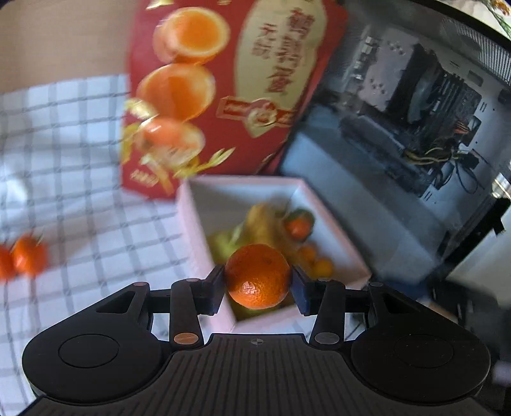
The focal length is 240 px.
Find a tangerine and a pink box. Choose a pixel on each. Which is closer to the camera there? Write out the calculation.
Tangerine: at (258, 273), depth: about 12.5 cm
Pink box: at (211, 204), depth: about 33.7 cm
Depths: 12.5 < 33.7
Answer: tangerine
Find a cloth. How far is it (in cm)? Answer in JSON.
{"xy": [109, 239], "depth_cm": 26.3}
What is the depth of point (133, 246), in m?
0.270
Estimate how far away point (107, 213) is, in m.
0.288
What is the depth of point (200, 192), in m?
0.316
